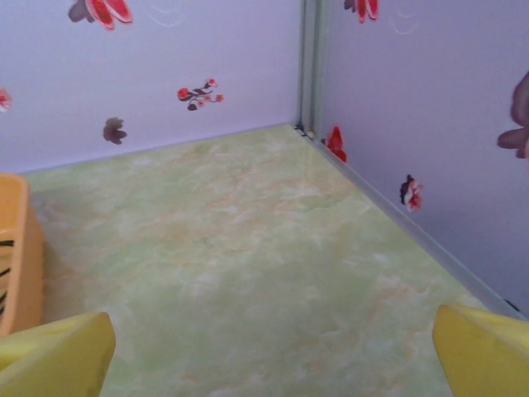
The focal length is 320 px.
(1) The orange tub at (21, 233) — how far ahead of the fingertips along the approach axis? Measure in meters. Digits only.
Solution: 0.13
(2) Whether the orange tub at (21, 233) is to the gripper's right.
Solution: no
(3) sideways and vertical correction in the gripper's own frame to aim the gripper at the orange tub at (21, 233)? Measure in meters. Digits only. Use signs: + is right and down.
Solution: -0.18, 0.05
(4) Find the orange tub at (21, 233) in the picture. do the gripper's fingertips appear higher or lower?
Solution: lower
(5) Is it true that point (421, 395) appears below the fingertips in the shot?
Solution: yes
